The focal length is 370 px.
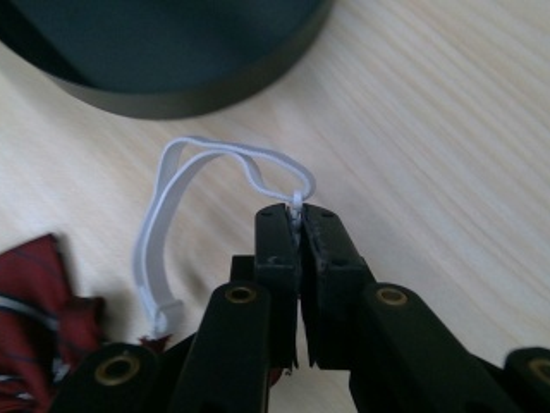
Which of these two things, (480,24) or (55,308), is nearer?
(55,308)

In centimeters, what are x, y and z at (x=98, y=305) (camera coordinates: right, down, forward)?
(-6.8, 3.8, 14.1)

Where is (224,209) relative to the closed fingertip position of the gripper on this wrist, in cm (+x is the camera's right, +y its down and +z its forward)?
(-2.4, -0.5, 3.9)

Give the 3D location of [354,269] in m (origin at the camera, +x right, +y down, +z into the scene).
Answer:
(0.016, 0.012, 0.074)

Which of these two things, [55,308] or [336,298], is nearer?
[336,298]

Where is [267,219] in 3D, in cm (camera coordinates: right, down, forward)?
(-0.2, 0.3, 9.9)

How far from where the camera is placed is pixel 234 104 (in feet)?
0.51

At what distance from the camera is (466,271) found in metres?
0.15

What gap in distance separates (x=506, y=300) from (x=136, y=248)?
0.489ft

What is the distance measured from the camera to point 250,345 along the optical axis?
5.7 centimetres

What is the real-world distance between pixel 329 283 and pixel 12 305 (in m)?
0.13

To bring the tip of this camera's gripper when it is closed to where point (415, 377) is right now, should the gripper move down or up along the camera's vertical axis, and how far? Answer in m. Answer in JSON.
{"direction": "down", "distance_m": 0.017}

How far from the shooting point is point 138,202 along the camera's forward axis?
15.1 cm

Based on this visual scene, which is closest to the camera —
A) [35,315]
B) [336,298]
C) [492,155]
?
[336,298]

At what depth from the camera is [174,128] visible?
154mm

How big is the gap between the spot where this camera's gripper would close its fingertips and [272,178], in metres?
0.05

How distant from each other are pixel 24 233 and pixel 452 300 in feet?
0.58

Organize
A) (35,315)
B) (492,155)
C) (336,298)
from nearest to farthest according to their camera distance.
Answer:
(336,298), (35,315), (492,155)

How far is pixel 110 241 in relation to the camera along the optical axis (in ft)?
0.49

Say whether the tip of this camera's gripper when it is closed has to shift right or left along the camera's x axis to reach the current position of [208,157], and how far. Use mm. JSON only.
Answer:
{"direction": "left", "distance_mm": 30}

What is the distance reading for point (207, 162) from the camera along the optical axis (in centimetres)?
15.3

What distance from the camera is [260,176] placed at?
15.1cm

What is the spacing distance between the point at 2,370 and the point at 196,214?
9.3 centimetres

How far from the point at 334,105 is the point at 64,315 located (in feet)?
0.44

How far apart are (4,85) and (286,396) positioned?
0.572 feet

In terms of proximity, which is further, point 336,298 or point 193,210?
point 193,210

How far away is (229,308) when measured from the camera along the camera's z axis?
0.217 ft
